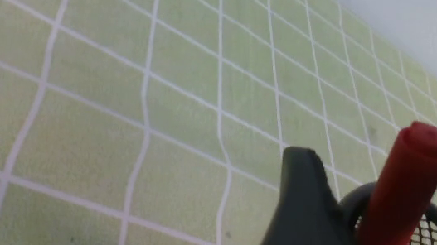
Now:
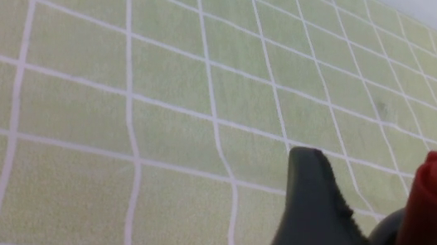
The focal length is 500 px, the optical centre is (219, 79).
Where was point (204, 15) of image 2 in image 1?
[223, 16]
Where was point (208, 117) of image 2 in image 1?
[214, 107]
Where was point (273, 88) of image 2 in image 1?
[275, 94]
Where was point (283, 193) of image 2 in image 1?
[272, 187]
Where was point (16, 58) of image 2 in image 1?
[53, 19]
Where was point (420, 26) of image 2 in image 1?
[419, 68]
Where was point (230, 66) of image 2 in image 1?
[240, 66]
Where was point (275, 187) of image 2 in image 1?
[266, 180]
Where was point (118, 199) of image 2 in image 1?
[125, 159]
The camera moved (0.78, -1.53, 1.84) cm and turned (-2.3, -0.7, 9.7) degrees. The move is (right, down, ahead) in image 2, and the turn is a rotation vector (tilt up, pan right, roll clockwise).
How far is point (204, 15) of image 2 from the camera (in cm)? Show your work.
Match in image 1: (223, 16)
Lens distortion: small
Corrected for the turn = (223, 16) rotated by (2.3, 0.7, -9.7) degrees = (217, -5)
Parallax in y = -5 − 15 = -20 px
Pixels from centre = -5 − 79 = -84 px
Depth = (focal length × move down − pixels from centre × move ahead) / parallax = (500 × (-1.53) − (-84) × 1.84) / (-20) = (-765 − (-154.56)) / (-20) = -610.44 / (-20) = 30.5 cm
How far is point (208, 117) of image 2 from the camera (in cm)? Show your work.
Match in image 1: (214, 107)
Lens distortion: small
Corrected for the turn = (214, 107) rotated by (2.3, 0.7, -9.7) degrees = (223, 87)
Parallax in y = 87 − 117 = -30 px
Pixels from centre = 87 − 79 = 8 px
Depth = (focal length × move down − pixels from centre × move ahead) / parallax = (500 × (-1.53) − 8 × 1.84) / (-30) = (-765 − 14.72) / (-30) = -779.72 / (-30) = 26.0 cm
